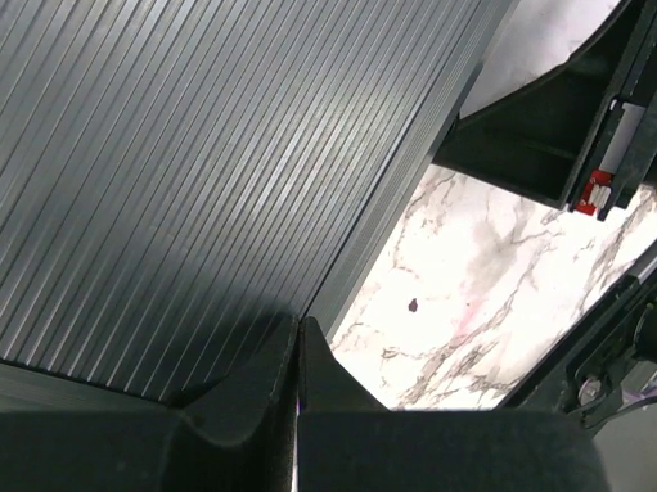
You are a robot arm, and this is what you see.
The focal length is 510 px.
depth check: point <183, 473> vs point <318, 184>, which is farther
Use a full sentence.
For point <183, 473> versus point <318, 184>, the deeper object is point <318, 184>.
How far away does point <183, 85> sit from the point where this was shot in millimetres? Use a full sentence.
From the viewpoint of this photo, point <183, 85> is 120mm away.
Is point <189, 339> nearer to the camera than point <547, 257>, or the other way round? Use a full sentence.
Out of point <547, 257> and point <189, 339>, closest to the camera is point <189, 339>.
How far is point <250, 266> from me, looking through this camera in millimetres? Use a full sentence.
The range from the camera to point <250, 266> is 140mm.
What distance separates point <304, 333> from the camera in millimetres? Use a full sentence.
Point <304, 333> lies at roughly 130mm from the camera.
